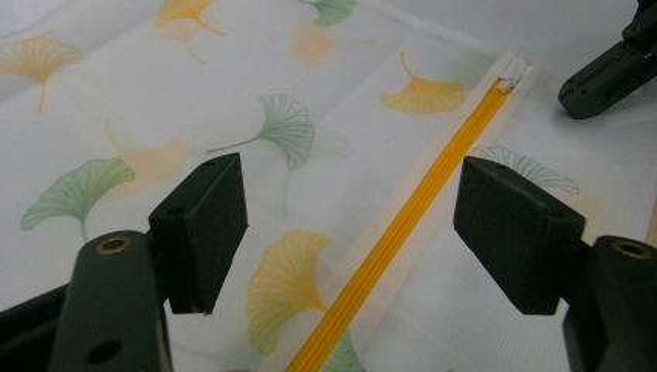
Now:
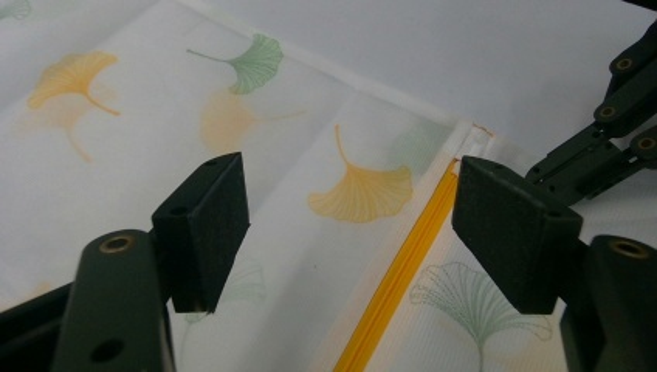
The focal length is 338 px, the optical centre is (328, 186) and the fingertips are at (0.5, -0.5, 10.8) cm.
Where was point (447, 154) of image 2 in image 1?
[492, 74]
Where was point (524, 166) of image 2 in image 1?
[558, 87]
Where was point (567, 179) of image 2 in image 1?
[598, 84]
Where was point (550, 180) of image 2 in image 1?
[583, 86]
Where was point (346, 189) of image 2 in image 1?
[411, 92]
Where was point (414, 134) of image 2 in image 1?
[466, 60]
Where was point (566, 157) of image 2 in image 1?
[597, 67]
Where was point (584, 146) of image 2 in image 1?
[613, 56]
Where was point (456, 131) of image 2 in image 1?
[501, 60]
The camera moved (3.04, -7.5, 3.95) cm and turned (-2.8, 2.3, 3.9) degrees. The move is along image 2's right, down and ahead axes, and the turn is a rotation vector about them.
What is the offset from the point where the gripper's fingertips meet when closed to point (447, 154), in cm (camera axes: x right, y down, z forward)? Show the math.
In image 1: (492, 74)
Lens distortion: small
Corrected for the turn = (492, 74) rotated by (2.8, -2.3, -3.9) degrees = (470, 47)
Shift in y = 47 − 154 = -107 px
Pixels from centre = 47 − 186 = -139 px
Depth = (focal length × move down − pixels from centre × move ahead) / shift = (338 × (-7.5) − (-139) × 3.95) / (-107) = (-2535 − (-549.05)) / (-107) = -1985.95 / (-107) = 18.6 cm
Right of the camera = (x − centre x) × depth / focal length = (447 − 328) × 18.6 / 338 = 6.5 cm
Down from the camera = (y − centre y) × depth / focal length = (154 − 186) × 18.6 / 338 = -1.8 cm
Offset = (right, down, depth) − fingertips = (6.5, -1.8, 18.6) − (0.5, -0.5, 10.8) = (6.0, -1.3, 7.8) cm
Between the fingers? no
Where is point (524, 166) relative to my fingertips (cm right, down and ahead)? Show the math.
In image 1: (558, 87)
Lens distortion: small
Corrected for the turn = (558, 87) rotated by (2.8, -2.3, -3.9) degrees = (535, 57)
Shift in y = 57 − 166 = -109 px
Pixels from centre = 57 − 186 = -129 px
Depth = (focal length × move down − pixels from centre × move ahead) / shift = (338 × (-7.5) − (-129) × 3.95) / (-109) = (-2535 − (-509.55)) / (-109) = -2025.45 / (-109) = 18.6 cm
Right of the camera = (x − centre x) × depth / focal length = (524 − 328) × 18.6 / 338 = 10.8 cm
Down from the camera = (y − centre y) × depth / focal length = (166 − 186) × 18.6 / 338 = -1.1 cm
Offset = (right, down, depth) − fingertips = (10.8, -1.1, 18.6) − (0.5, -0.5, 10.8) = (10.3, -0.6, 7.8) cm
Between the fingers? no
